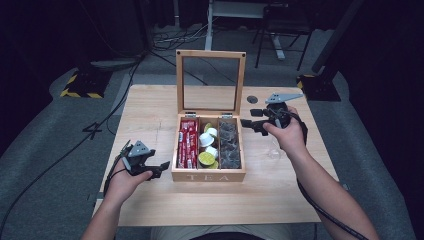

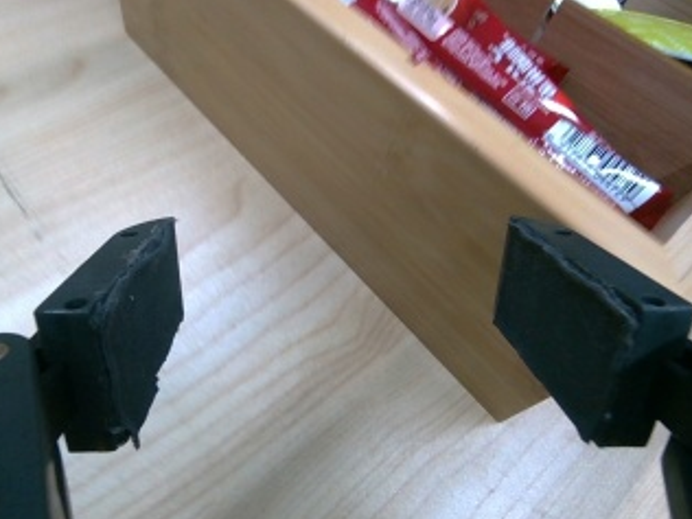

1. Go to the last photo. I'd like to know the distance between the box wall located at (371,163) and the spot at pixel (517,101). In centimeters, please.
About 4.9 cm
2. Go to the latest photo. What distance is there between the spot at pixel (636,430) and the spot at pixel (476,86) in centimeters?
About 10.2 cm
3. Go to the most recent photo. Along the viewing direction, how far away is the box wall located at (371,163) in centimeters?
About 13.2 cm
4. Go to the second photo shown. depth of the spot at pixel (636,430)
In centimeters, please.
About 7.8 cm
